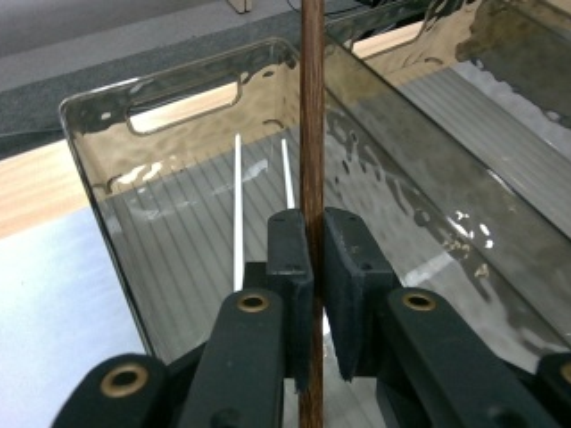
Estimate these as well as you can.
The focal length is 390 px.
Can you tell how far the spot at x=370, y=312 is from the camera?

around 0.075 m

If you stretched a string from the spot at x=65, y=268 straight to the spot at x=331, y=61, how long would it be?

around 0.238 m

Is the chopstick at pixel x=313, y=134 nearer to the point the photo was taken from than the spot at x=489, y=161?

yes

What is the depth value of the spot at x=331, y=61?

around 0.292 m

